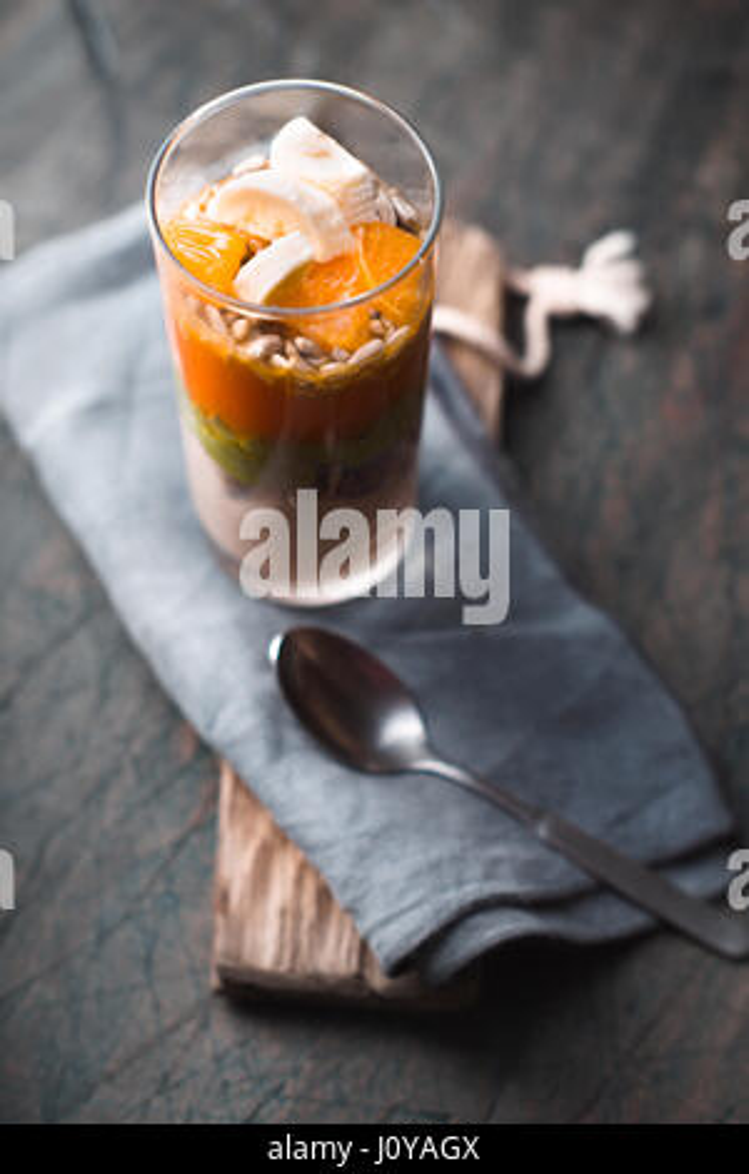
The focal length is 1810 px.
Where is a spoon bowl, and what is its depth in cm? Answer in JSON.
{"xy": [350, 700], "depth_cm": 50.7}
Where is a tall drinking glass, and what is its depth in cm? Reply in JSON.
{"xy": [318, 395], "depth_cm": 44.9}
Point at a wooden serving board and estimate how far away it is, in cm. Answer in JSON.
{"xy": [250, 843], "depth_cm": 49.8}
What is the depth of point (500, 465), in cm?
55.4
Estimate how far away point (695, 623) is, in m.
0.54
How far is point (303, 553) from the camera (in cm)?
50.7
